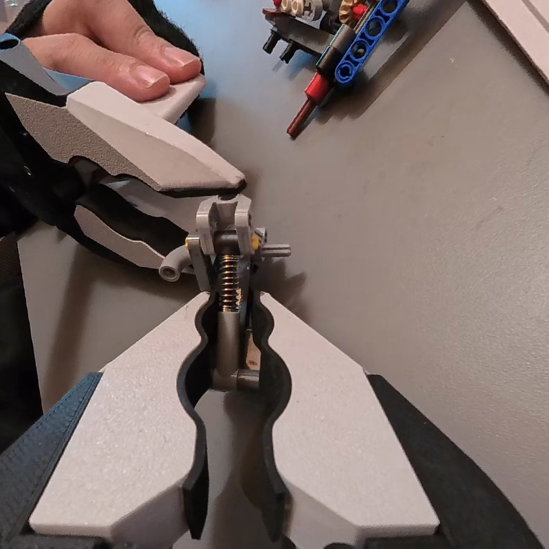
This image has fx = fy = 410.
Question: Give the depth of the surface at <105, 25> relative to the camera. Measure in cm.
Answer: 17.8 centimetres

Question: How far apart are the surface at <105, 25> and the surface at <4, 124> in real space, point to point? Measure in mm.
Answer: 58 millimetres

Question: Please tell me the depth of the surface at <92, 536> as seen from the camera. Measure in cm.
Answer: 5.5 centimetres

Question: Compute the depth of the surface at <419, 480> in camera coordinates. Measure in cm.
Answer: 6.9 centimetres

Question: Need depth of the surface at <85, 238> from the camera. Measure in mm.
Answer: 210 millimetres

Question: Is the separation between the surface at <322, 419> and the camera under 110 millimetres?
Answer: Yep

